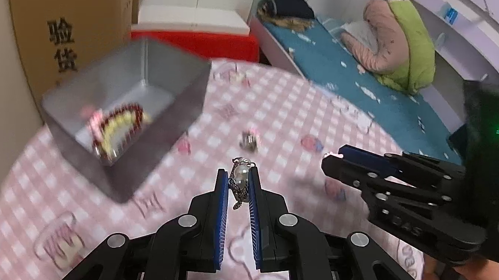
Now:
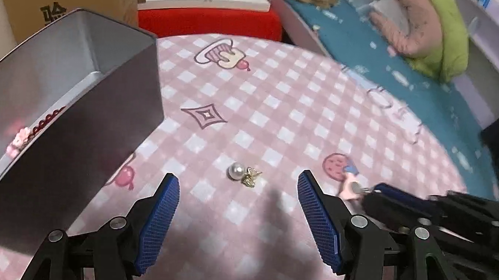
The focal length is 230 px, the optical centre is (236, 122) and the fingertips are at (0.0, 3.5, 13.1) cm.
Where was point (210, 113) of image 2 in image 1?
[230, 110]
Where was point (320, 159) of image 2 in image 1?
[299, 139]
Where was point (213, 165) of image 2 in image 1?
[237, 139]
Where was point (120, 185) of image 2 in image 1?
[182, 152]
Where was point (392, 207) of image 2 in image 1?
[349, 167]
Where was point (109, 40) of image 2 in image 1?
[163, 63]
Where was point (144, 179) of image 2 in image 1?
[197, 147]
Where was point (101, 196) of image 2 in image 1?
[168, 157]
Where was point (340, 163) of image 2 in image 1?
[311, 141]
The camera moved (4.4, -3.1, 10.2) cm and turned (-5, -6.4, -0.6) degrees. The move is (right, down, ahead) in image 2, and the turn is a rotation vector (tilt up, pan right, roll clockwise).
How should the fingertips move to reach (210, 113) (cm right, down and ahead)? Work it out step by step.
In image 1: (230, 110)
Lens distortion: small
Corrected for the turn = (230, 110) rotated by (5, 6.4, 0.6) degrees = (256, 90)
Disparity in x = 256 − 210 = 46 px
Pixels from centre = 256 − 236 = 20 px
Depth = (focal length × move right − pixels from centre × move ahead) / disparity = (230 × 4.4 − 20 × 10.2) / 46 = (1012 − 204) / 46 = 808 / 46 = 17.6 cm
Right of the camera = (x − centre x) × depth / focal length = (210 − 236) × 17.6 / 230 = -2.0 cm
Down from the camera = (y − centre y) × depth / focal length = (113 − 122) × 17.6 / 230 = -0.7 cm
From the fingertips = (right, down, depth) − fingertips = (-2.0, -0.7, 17.6) − (0.0, 3.5, 13.1) = (-2.0, -4.2, 4.5) cm
Would the fingertips close on that exact spot? no
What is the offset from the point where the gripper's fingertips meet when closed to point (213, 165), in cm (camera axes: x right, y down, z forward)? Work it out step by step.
In image 1: (237, 139)
Lens distortion: small
Corrected for the turn = (237, 139) rotated by (5, 6.4, 0.6) degrees = (263, 119)
Disparity in x = 263 − 213 = 50 px
Pixels from centre = 263 − 236 = 27 px
Depth = (focal length × move right − pixels from centre × move ahead) / disparity = (230 × 4.4 − 27 × 10.2) / 50 = (1012 − 275.4) / 50 = 736.6 / 50 = 14.7 cm
Right of the camera = (x − centre x) × depth / focal length = (213 − 236) × 14.7 / 230 = -1.5 cm
Down from the camera = (y − centre y) × depth / focal length = (165 − 122) × 14.7 / 230 = 2.7 cm
From the fingertips = (right, down, depth) − fingertips = (-1.5, 2.7, 14.7) − (0.0, 3.5, 13.1) = (-1.5, -0.8, 1.6) cm
Would the fingertips close on that exact spot? no
